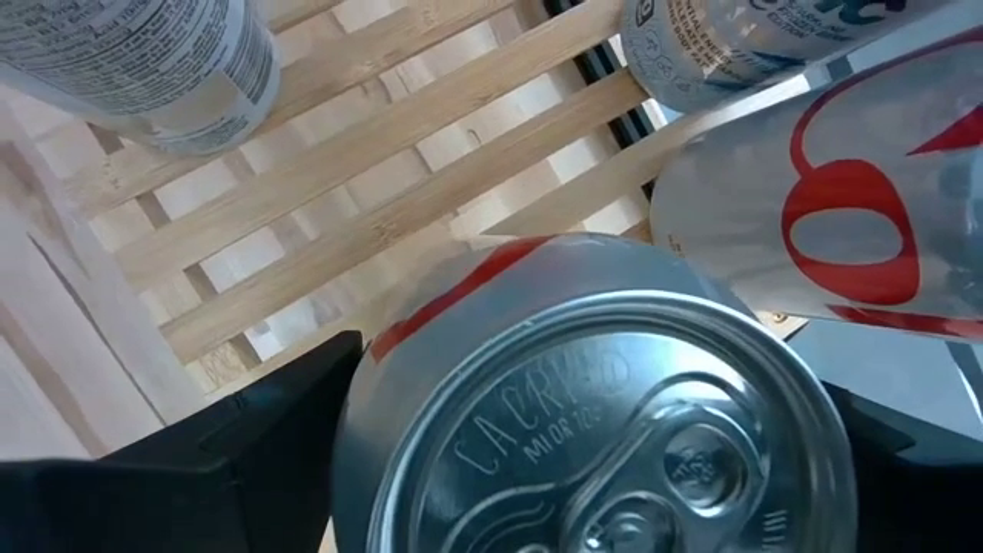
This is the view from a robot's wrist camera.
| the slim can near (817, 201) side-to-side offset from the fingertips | Right 0.06 m |
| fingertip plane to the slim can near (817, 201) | 0.01 m |
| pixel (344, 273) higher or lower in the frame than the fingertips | Higher |
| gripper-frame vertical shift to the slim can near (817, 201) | Up 0.03 m |
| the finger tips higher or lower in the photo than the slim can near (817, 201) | Lower |
